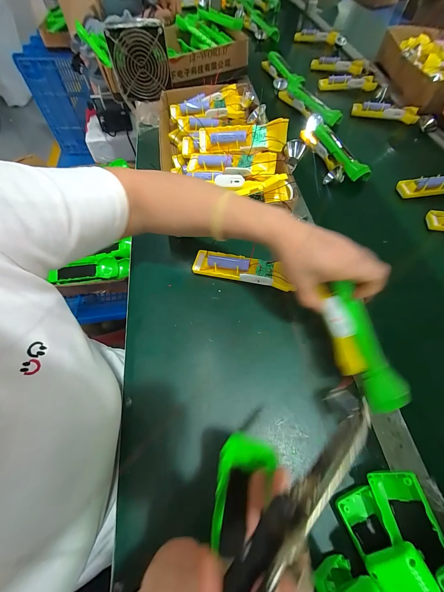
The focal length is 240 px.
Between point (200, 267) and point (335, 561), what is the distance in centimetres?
36.2

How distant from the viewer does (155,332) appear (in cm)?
34.4

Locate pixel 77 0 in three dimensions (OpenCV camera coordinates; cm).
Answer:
(-43.0, -87.9, 71.2)

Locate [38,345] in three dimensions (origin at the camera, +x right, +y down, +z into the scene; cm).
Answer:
(-14.4, 3.9, 18.8)

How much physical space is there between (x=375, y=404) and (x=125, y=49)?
773mm

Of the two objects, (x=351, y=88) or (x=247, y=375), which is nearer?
(x=247, y=375)

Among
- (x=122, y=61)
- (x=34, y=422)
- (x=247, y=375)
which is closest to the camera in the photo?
(x=34, y=422)

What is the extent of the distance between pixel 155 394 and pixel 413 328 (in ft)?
1.691

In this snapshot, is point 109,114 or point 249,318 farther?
point 109,114

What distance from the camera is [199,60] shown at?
655 mm

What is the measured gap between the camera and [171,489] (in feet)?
0.840

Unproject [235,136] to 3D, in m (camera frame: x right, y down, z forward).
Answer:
(0.024, -0.289, 0.432)

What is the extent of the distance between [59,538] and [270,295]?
12.89 inches

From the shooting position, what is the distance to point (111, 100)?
811 millimetres

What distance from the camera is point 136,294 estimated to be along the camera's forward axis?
1.224 feet

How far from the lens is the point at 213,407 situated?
11.82 inches

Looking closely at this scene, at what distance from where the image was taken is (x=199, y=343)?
1.107ft

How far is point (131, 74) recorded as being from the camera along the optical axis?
1.775 ft

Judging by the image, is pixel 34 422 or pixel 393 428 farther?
pixel 393 428

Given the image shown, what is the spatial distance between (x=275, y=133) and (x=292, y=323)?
1.146 ft

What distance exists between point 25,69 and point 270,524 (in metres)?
2.065

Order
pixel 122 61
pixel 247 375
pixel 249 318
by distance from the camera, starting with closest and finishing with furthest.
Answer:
pixel 247 375 → pixel 249 318 → pixel 122 61

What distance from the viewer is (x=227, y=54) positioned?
0.652m
